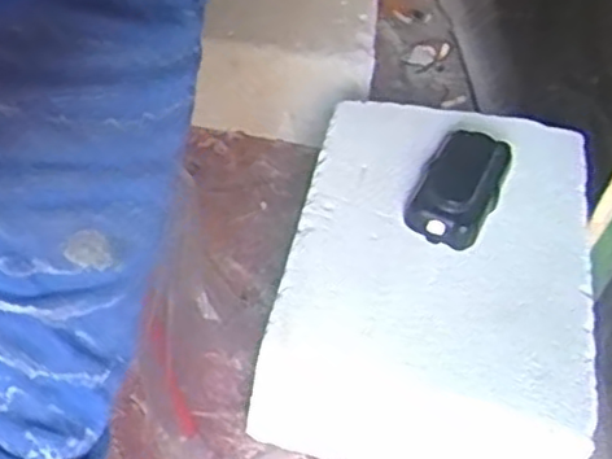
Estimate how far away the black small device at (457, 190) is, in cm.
56.9
